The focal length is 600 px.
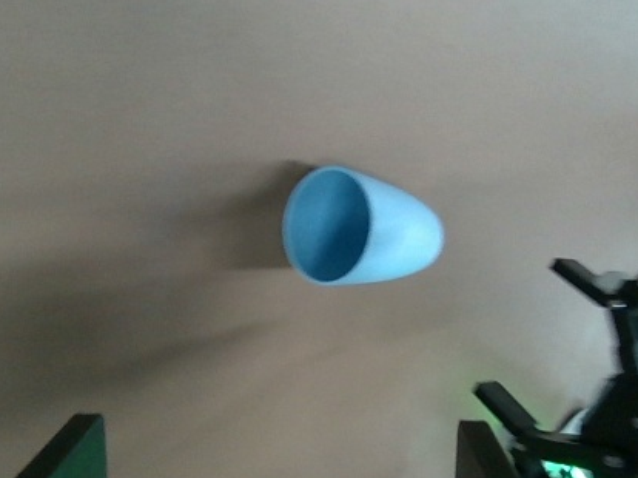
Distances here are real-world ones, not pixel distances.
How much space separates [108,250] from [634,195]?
673 mm

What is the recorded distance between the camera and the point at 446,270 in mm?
573

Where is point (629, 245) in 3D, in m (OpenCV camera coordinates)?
(0.431, 0.010, 0.827)

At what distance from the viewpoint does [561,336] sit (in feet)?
2.662

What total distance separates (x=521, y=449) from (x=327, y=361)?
172 mm

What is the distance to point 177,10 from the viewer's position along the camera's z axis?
12.38 inches

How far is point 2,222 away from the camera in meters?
0.307

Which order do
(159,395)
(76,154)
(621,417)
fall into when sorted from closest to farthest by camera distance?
(76,154) → (621,417) → (159,395)

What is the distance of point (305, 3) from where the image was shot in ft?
1.180

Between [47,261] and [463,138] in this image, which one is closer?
[47,261]

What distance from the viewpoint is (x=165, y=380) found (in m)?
0.419

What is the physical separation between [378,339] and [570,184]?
28.7 cm

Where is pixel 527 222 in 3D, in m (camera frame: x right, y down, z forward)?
(0.220, -0.017, 0.629)

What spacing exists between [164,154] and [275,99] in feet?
0.260

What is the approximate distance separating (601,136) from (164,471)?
21.71 inches

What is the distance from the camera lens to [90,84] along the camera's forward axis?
0.996ft

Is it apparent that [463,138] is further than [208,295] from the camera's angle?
Yes

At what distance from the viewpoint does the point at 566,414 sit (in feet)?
3.128

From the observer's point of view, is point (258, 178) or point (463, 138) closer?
point (258, 178)

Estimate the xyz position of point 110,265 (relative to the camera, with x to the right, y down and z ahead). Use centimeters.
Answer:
(-12.4, 1.6, 35.5)

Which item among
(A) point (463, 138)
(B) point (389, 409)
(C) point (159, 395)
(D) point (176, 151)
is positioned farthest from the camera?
(B) point (389, 409)

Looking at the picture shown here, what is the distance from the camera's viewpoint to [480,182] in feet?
1.794

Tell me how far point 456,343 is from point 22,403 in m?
0.433
